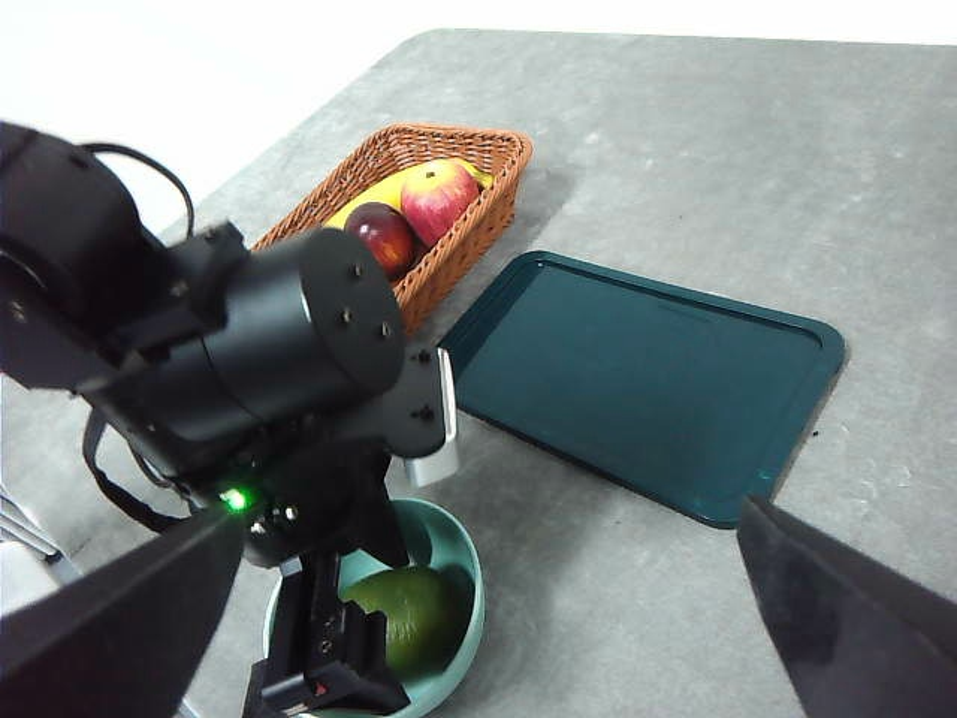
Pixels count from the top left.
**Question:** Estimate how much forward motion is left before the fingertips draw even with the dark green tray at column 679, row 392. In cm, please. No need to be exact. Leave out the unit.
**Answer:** 30

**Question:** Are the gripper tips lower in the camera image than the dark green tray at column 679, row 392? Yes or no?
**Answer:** yes

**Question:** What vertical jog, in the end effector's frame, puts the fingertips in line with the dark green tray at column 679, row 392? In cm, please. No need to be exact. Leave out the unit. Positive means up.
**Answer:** -11

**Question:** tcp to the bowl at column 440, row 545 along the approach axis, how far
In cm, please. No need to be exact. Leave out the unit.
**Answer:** 22

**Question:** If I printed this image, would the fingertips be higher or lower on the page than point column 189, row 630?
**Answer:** higher

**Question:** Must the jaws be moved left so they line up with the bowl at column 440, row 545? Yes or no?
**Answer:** yes

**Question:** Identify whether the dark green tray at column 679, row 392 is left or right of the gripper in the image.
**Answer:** right

